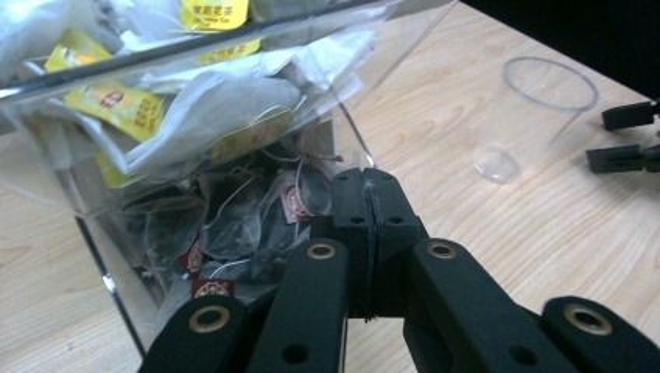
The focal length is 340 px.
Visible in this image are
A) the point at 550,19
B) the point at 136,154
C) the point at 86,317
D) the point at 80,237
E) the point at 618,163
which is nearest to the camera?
the point at 136,154

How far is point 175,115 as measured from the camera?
88 millimetres

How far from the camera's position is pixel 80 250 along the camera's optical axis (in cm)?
24.7

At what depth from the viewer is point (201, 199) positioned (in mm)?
166

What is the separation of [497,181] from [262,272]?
245 mm

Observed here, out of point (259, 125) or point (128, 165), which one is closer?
point (128, 165)

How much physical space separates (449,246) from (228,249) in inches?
4.71

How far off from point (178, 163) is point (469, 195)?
0.26 metres

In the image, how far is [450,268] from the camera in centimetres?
6.8

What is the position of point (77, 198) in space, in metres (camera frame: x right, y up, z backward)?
(-0.084, -0.004, -0.111)

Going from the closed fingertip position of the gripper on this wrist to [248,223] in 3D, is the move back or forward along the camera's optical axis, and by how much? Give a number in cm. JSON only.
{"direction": "forward", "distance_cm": 5.1}

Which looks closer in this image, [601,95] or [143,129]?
[143,129]

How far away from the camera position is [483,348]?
48mm

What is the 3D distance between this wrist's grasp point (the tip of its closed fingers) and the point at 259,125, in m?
0.04

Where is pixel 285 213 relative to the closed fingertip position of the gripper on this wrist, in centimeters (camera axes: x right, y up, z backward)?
(-3.3, -0.7, -6.3)

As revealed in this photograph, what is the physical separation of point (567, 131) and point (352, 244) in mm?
392

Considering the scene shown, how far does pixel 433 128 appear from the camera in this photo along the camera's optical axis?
35.8cm

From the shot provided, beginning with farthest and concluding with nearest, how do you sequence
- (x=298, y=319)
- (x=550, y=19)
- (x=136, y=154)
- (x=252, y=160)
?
(x=550, y=19), (x=252, y=160), (x=136, y=154), (x=298, y=319)

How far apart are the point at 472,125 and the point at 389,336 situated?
0.25 metres

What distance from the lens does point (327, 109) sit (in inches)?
5.43

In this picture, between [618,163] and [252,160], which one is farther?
[618,163]

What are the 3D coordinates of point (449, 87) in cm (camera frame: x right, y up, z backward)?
(14.4, 12.0, -40.8)

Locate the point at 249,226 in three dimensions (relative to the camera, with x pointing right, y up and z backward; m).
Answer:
(-0.039, -0.019, -0.164)

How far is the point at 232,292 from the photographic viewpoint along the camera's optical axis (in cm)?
16.1

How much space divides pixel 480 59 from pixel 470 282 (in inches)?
18.43

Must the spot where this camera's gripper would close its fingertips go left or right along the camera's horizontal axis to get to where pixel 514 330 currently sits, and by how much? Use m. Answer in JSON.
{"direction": "right", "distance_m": 0.019}

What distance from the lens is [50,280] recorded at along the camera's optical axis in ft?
0.76
